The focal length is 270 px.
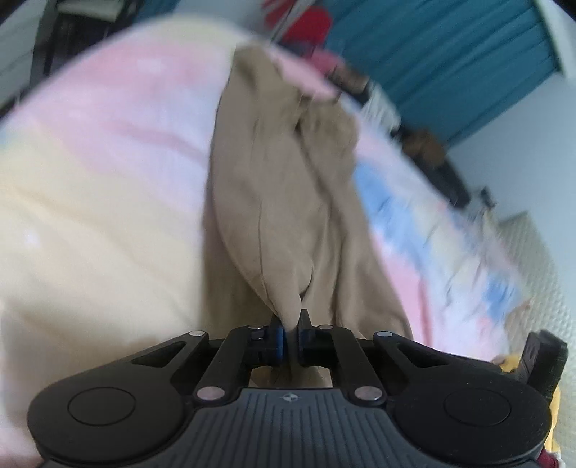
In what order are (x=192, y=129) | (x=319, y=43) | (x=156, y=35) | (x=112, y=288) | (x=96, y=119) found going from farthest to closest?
1. (x=319, y=43)
2. (x=156, y=35)
3. (x=192, y=129)
4. (x=96, y=119)
5. (x=112, y=288)

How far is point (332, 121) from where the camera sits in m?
0.535

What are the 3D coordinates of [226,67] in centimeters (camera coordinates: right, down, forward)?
(-11.9, -34.6, 41.9)

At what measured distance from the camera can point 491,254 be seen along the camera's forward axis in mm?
1235

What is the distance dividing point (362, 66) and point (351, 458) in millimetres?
2002

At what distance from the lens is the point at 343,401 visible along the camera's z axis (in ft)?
0.188

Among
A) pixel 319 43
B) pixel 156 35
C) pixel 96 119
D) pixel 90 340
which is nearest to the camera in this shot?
pixel 90 340

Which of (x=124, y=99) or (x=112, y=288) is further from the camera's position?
(x=124, y=99)

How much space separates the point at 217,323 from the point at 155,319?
5.3 cm

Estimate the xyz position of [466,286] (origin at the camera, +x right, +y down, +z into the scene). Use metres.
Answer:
(0.598, 0.127, 0.760)

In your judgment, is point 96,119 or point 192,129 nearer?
point 96,119

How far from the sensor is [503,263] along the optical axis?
1174 mm

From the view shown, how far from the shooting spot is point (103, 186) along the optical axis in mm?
194

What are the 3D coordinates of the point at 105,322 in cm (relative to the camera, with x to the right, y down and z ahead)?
(-13.3, 5.3, 15.6)

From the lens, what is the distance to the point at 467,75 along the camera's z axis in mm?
1378

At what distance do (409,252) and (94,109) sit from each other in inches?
24.82

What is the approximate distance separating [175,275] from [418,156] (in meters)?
2.027

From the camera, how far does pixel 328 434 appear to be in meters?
0.048

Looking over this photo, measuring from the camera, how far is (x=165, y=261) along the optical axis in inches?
8.21

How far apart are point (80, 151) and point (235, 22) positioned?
1647mm

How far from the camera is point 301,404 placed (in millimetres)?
58

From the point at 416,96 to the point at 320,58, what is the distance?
866mm
